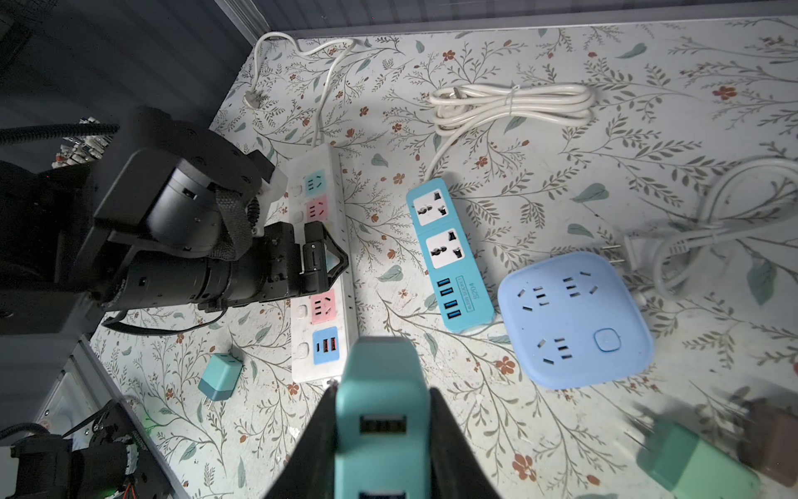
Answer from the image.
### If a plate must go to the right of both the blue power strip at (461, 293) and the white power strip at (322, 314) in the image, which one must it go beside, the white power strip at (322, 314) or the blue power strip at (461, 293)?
The blue power strip

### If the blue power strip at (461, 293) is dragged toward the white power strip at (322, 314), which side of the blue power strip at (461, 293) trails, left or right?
Right

